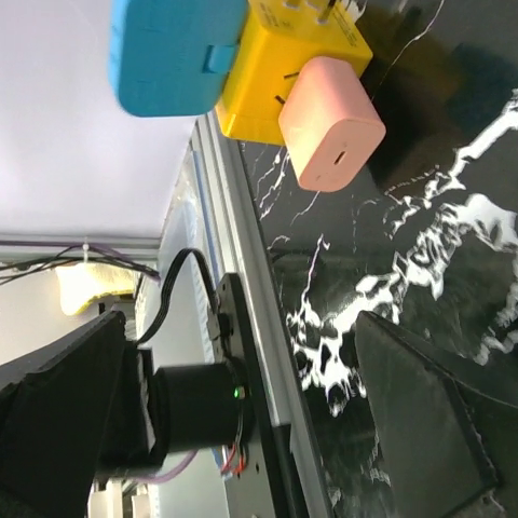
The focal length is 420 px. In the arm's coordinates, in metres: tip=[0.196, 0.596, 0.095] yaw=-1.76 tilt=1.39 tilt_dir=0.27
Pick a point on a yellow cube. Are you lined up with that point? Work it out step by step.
Yellow cube: pixel (284, 37)
Spot straight below the gripper: (406, 322)
Error right in the image ≈ 0.003 m
Error up in the image ≈ 0.120 m
Image right, in the arm's axes = (cos(yaw), sin(yaw)) = (cos(-1.76), sin(-1.76)) = (-0.188, -0.982)
Image up, in the arm's axes = (-sin(yaw), cos(yaw)) = (0.982, -0.188)
Move = error right × image right + error up × image up = 0.003 × (-0.188, -0.982) + 0.120 × (0.982, -0.188) = (0.117, -0.026) m
Goal = tip + move = (0.196, 0.596) + (0.117, -0.026) = (0.313, 0.570) m
Distance to move = √(0.117² + (-0.026)²) = 0.120 m
Lined up (within 0.02 m)? 0.120 ≥ 0.02, so no
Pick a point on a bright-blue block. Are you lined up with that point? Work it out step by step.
Bright-blue block: pixel (173, 48)
Spot straight below the gripper: (406, 322)
Error right in the image ≈ -0.017 m
Error up in the image ≈ 0.116 m
Image right, in the arm's axes = (cos(yaw), sin(yaw)) = (cos(-1.76), sin(-1.76)) = (-0.188, -0.982)
Image up, in the arm's axes = (-sin(yaw), cos(yaw)) = (0.982, -0.188)
Move = error right × image right + error up × image up = -0.017 × (-0.188, -0.982) + 0.116 × (0.982, -0.188) = (0.117, -0.005) m
Goal = tip + move = (0.196, 0.596) + (0.117, -0.005) = (0.313, 0.591) m
Distance to move = √(0.117² + (-0.005)²) = 0.117 m
Lined up (within 0.02 m)? 0.117 ≥ 0.02, so no
